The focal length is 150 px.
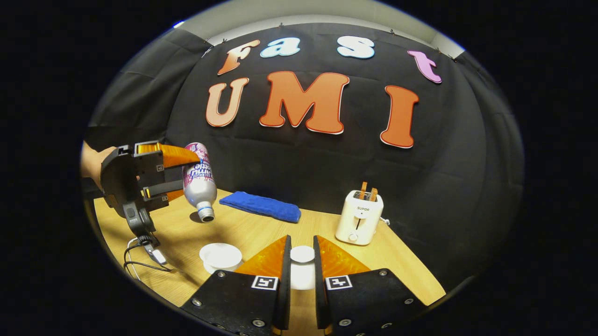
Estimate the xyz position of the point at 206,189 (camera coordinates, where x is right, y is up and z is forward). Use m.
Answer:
(-0.162, -0.036, 0.221)

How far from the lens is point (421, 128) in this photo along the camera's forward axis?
422 mm

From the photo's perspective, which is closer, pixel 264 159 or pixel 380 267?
pixel 380 267

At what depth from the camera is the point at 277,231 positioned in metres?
0.468

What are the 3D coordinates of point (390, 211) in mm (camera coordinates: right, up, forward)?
(394, -198, 543)

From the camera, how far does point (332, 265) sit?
90 millimetres

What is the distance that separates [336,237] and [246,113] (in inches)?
28.31

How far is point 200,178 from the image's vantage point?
0.728 ft

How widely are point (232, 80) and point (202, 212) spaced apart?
32.03 inches

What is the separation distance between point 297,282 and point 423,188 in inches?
25.16

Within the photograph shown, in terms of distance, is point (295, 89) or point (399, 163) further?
point (295, 89)

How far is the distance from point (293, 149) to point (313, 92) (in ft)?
0.964

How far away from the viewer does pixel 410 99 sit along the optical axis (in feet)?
1.342

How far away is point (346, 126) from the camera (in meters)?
0.539

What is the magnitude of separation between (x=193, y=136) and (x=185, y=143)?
8.0 centimetres

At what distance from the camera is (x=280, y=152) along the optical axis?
64.9cm

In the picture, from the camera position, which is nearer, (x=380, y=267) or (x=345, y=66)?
(x=380, y=267)

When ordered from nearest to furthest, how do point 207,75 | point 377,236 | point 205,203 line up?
point 205,203, point 377,236, point 207,75

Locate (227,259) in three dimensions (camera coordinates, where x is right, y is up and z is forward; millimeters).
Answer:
(-131, -180, 201)

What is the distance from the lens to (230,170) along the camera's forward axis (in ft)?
2.431

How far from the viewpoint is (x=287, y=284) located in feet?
0.229

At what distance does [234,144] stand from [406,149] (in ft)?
2.575

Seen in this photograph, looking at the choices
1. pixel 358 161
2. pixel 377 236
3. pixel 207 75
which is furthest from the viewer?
pixel 207 75
